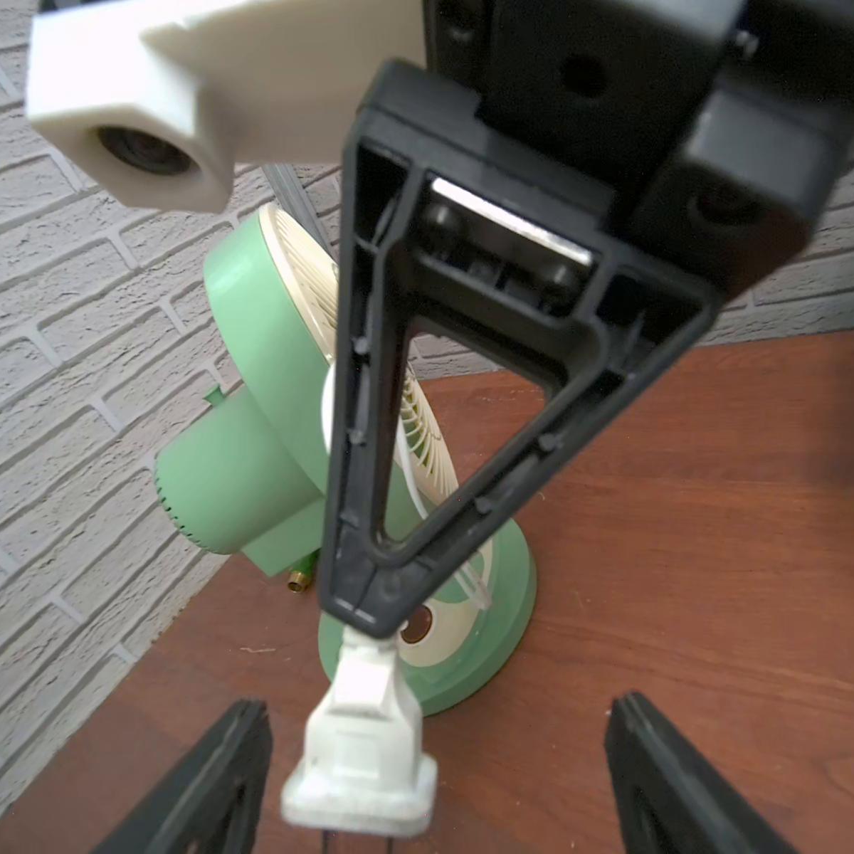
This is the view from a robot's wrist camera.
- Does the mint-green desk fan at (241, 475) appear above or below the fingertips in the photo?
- Above
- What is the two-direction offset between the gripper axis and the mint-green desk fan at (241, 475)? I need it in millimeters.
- Left: 130 mm, down: 73 mm
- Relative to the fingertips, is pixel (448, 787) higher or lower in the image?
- Lower
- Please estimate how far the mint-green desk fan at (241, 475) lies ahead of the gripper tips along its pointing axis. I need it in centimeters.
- Around 20.2 cm
